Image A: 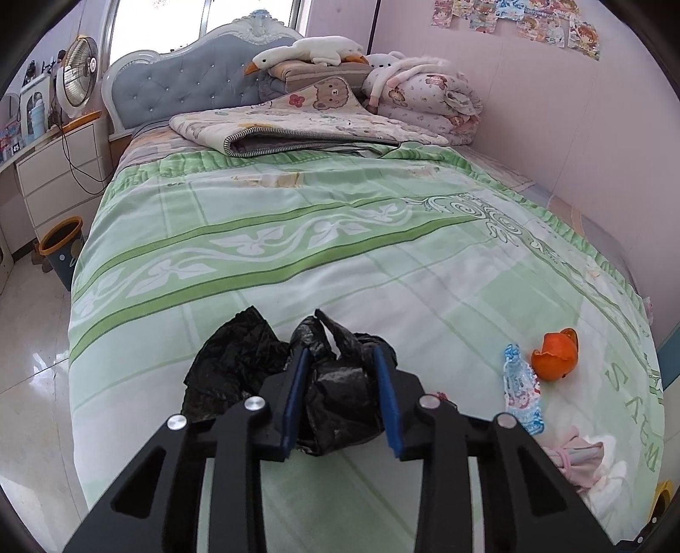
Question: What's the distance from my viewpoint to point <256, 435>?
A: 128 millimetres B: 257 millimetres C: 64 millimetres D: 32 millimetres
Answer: C

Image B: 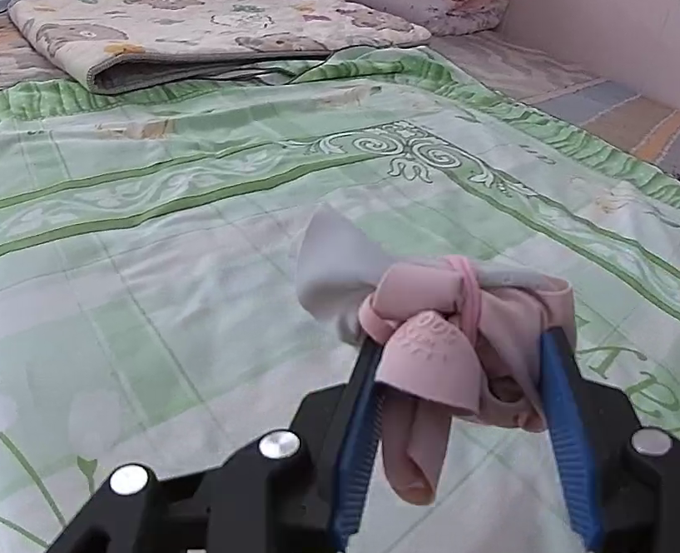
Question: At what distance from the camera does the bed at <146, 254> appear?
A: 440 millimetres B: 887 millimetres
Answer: A

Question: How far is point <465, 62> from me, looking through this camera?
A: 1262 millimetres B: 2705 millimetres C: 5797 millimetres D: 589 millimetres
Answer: A

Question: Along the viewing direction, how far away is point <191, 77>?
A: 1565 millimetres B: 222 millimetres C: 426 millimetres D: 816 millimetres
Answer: D

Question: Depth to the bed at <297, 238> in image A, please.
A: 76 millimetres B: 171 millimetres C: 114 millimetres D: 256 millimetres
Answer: D

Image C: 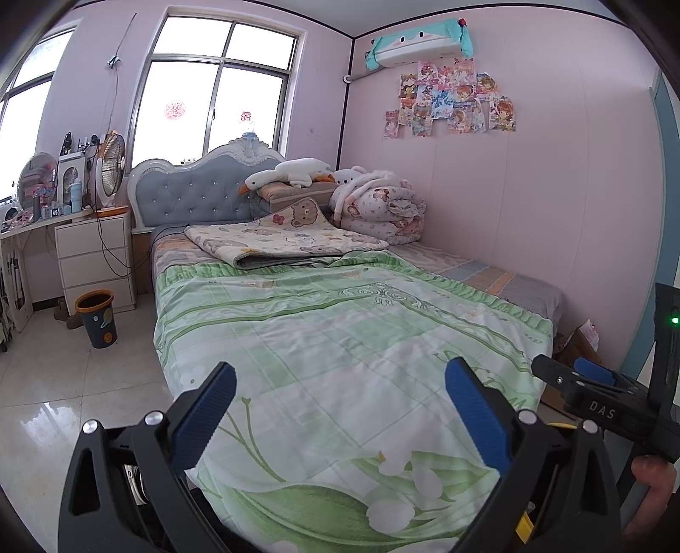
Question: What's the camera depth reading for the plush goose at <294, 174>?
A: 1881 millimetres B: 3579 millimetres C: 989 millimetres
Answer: A

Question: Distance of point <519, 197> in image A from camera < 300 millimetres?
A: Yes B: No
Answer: B

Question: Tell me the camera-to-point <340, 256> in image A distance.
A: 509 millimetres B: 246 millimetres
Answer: B

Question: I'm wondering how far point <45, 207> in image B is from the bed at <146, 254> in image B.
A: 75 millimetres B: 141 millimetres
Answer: B

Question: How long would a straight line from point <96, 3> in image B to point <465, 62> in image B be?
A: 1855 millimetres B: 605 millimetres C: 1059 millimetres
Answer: C

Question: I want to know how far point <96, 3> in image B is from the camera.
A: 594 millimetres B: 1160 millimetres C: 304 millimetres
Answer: B

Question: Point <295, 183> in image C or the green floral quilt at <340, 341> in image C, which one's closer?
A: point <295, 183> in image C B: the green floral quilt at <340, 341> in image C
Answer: B

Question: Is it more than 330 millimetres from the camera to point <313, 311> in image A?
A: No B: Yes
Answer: A

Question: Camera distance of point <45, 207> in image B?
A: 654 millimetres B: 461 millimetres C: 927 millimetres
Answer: B

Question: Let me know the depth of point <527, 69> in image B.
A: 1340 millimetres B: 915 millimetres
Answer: A

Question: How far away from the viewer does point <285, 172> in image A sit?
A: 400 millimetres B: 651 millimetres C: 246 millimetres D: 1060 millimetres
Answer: A

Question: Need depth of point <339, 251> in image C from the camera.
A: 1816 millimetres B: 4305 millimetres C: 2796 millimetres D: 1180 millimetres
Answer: D

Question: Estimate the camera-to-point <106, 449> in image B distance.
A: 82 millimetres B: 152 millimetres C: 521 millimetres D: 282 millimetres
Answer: D

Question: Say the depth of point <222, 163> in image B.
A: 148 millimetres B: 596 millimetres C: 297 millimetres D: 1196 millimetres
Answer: B

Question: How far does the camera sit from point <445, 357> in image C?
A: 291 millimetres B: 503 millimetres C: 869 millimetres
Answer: B

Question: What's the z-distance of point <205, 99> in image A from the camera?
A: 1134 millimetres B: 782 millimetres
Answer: A

